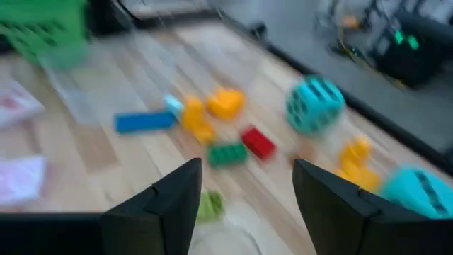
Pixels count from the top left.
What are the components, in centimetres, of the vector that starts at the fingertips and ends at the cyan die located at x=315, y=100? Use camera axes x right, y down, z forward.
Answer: (15.0, -7.0, 30.3)
